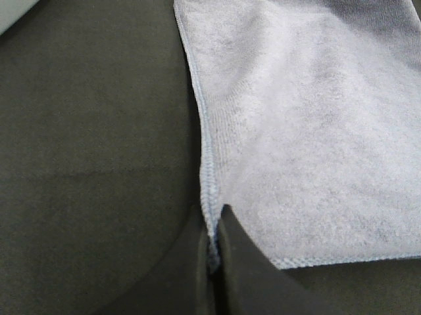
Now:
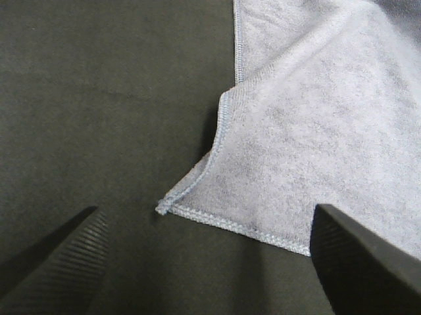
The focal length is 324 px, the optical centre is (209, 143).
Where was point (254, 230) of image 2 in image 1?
hidden
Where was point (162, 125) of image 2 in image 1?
[129, 194]
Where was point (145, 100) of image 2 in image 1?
[108, 172]
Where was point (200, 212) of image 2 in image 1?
hidden
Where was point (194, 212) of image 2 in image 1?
hidden
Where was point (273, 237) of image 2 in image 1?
hidden
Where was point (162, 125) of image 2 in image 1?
[130, 194]
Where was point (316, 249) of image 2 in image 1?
on the gripper
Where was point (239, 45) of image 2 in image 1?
[196, 90]
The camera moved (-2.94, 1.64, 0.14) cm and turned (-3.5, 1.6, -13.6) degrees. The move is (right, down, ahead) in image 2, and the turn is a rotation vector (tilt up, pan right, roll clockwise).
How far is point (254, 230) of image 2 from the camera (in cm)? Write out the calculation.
Same point in image 1: hidden, so can't triangulate
Estimated depth ≈ 18.1 cm
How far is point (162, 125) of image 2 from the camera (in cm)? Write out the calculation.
Same point in image 1: (129, 194)
Lens distortion: small
With the camera's turn undone = (129, 194) rotated by (3.5, -1.6, 13.6) degrees = (112, 153)
Disparity in x = 112 - 162 = -50 px
Pixels from centre = 112 - 209 = -97 px
Depth = (focal length · move right - pixels from centre · move ahead) / disparity = (324 · (-2.94) - (-97) · 0.14) / (-50) = (-952.56 - (-13.58)) / (-50) = -938.98 / (-50) = 18.8 cm
